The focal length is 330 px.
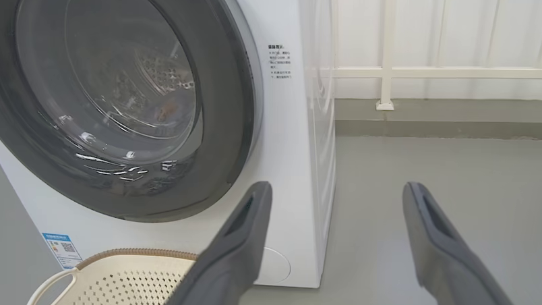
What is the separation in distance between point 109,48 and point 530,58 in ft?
4.274

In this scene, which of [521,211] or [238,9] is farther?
[521,211]

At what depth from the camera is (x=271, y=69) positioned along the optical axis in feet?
1.402

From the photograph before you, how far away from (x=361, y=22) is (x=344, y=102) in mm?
310

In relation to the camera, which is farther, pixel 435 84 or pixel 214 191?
pixel 435 84

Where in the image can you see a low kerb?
(536,121)

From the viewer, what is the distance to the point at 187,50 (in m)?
0.420

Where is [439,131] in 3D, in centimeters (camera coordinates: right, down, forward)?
(59.6, -7.6, 109.8)

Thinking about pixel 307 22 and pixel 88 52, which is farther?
pixel 88 52

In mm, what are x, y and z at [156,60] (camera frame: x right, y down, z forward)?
(-159, -131, 486)

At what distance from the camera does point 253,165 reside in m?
0.511

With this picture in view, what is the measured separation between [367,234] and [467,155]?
1.653 ft

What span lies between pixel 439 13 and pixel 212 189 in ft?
3.331

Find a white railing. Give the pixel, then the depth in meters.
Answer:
(502, 73), 1.030 meters

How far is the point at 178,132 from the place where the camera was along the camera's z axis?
1.718 feet

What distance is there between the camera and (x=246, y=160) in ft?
1.506

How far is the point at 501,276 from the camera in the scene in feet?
1.944

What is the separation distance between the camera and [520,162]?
2.994 feet

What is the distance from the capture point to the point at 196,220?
0.599 meters
